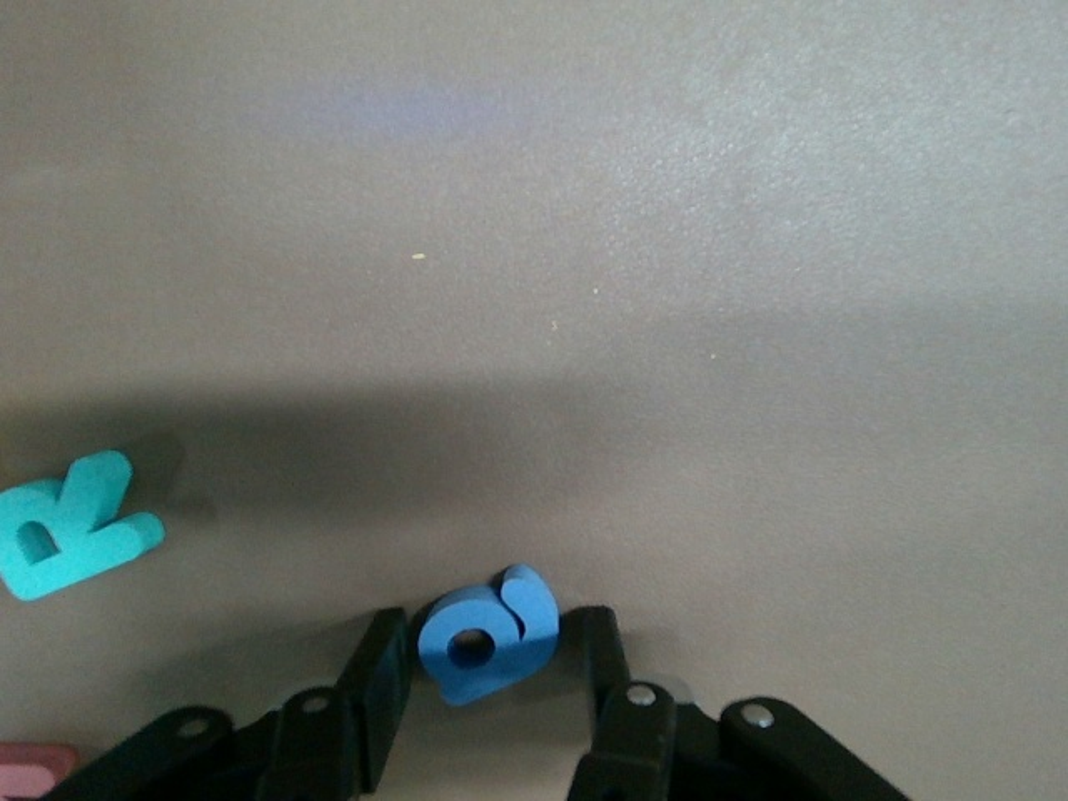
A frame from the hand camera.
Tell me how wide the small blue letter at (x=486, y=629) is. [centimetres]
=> Approx. 2.5 centimetres.
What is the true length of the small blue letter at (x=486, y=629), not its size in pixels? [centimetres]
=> Approx. 3.5 centimetres.
